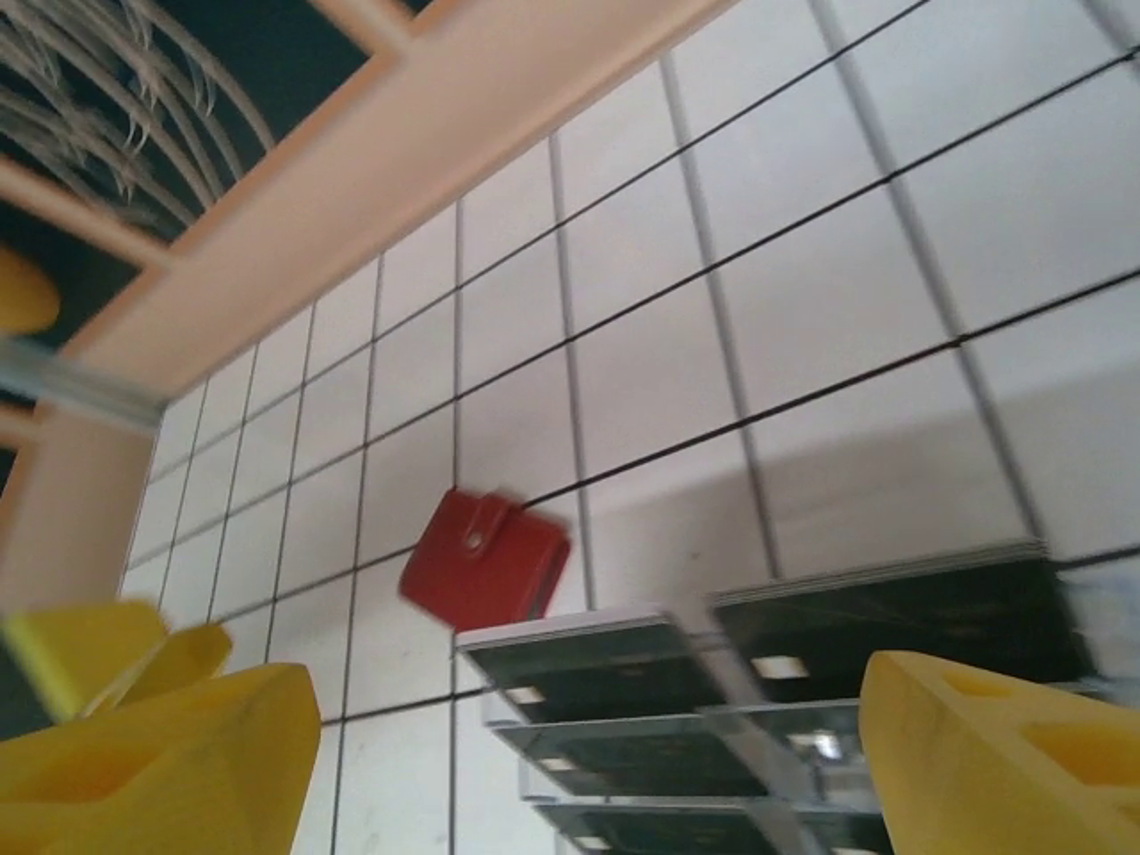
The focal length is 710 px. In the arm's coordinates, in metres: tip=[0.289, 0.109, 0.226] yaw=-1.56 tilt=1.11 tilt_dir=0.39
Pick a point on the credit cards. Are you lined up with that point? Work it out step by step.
Credit cards: pixel (659, 684)
Spot straight below the gripper: (959, 774)
Offset right in the image ≈ -0.063 m
Offset up in the image ≈ 0.026 m
Image right, in the arm's axes = (cos(yaw), sin(yaw)) = (cos(-1.56), sin(-1.56)) = (0.011, -1.000)
Image up, in the arm's axes = (-sin(yaw), cos(yaw)) = (1.000, 0.011)
Move = offset right · image right + offset up · image up = -0.063 · (0.011, -1.000) + 0.026 · (1.000, 0.011) = (0.025, 0.063) m
Goal = tip + move = (0.289, 0.109) + (0.025, 0.063) = (0.314, 0.172) m
Length of the move = √(0.025² + 0.063²) = 0.068 m
Lined up (within 0.02 m)? 0.068 ≥ 0.02, so no
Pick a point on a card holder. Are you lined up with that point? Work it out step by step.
Card holder: pixel (485, 558)
Spot straight below the gripper: (959, 774)
Offset right in the image ≈ -0.212 m
Offset up in the image ≈ 0.121 m
Image right, in the arm's axes = (cos(yaw), sin(yaw)) = (cos(-1.56), sin(-1.56)) = (0.011, -1.000)
Image up, in the arm's axes = (-sin(yaw), cos(yaw)) = (1.000, 0.011)
Move = offset right · image right + offset up · image up = -0.212 · (0.011, -1.000) + 0.121 · (1.000, 0.011) = (0.119, 0.213) m
Goal = tip + move = (0.289, 0.109) + (0.119, 0.213) = (0.408, 0.322) m
Length of the move = √(0.119² + 0.213²) = 0.244 m
Lined up (within 0.02 m)? 0.244 ≥ 0.02, so no
